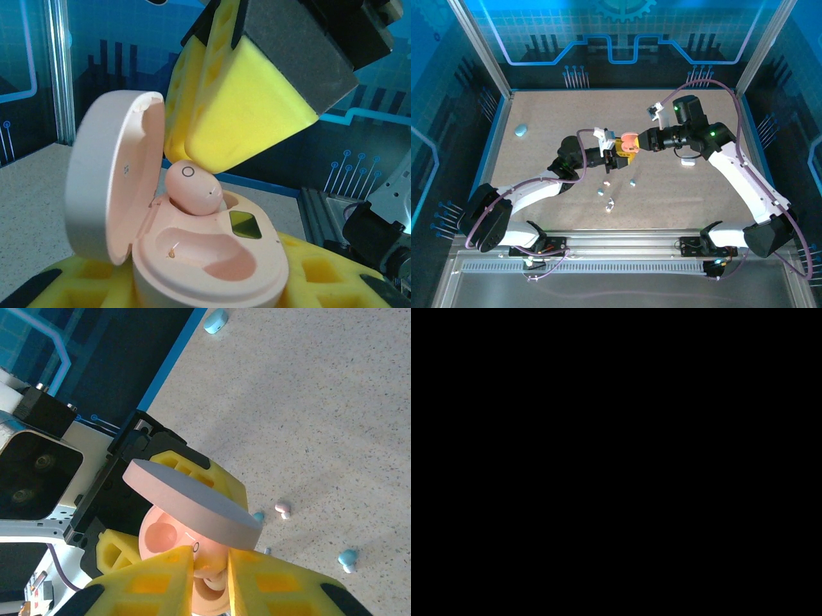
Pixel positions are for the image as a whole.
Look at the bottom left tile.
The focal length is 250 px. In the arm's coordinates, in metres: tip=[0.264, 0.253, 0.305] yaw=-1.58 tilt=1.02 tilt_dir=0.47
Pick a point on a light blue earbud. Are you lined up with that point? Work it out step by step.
Light blue earbud: pixel (347, 556)
Where the gripper would land if lowered straight down: (215, 558)
Offset right in the image ~ -0.002 m
Offset up in the image ~ 0.009 m
Image right, in the arm's axes = (cos(yaw), sin(yaw)) = (cos(-1.58), sin(-1.58)) = (-0.009, -1.000)
Image up, in the arm's axes = (-sin(yaw), cos(yaw)) = (1.000, -0.009)
Move = offset right * image right + offset up * image up = -0.002 * (-0.009, -1.000) + 0.009 * (1.000, -0.009) = (0.009, 0.002) m
Goal = tip + move = (0.264, 0.253) + (0.009, 0.002) = (0.273, 0.255) m
Distance to move = sqrt(0.009**2 + 0.002**2) = 0.009 m
Lined up (within 0.02 m)? 0.009 < 0.02, so yes
